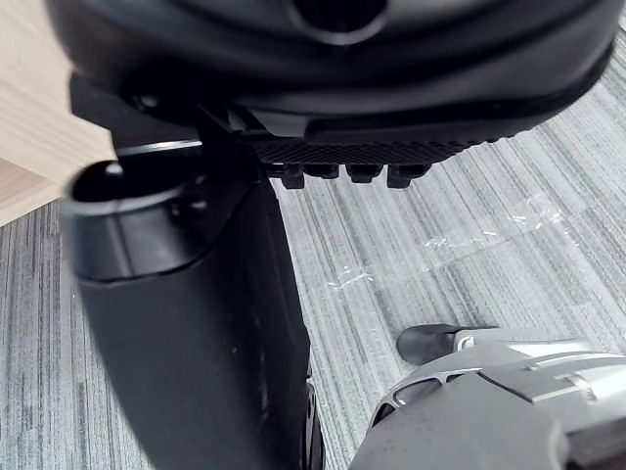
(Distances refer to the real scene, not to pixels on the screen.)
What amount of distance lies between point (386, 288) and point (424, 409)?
1.623ft

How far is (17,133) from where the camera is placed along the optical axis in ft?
2.158

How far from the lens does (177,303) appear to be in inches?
1.53

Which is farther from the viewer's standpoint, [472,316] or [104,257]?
[472,316]

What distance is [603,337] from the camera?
47.3 cm

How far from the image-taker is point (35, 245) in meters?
0.830

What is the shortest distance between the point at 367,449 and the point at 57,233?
1061 mm

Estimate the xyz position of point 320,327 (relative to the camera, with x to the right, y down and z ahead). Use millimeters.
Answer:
(0, 171, 583)

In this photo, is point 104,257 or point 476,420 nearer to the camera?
point 104,257

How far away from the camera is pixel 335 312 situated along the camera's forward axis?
58.5 cm

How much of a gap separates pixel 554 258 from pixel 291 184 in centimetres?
59.3

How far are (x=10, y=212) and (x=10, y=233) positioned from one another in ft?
0.205

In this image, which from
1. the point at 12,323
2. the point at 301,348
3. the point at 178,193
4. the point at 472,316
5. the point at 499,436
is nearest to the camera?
the point at 178,193

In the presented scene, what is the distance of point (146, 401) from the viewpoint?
5.0cm

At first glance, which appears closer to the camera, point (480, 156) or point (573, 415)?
point (573, 415)

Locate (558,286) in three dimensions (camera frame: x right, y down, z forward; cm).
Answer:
(41.1, 7.7, 50.7)

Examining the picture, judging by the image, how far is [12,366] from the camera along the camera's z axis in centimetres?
73.4

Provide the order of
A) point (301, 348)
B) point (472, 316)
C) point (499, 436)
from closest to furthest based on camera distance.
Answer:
point (499, 436)
point (301, 348)
point (472, 316)

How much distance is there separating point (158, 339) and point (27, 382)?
102.7cm

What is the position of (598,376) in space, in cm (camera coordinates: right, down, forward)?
(9.9, 4.8, 10.3)

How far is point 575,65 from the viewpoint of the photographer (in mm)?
54

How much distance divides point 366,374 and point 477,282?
0.265 metres

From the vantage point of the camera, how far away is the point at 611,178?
533mm
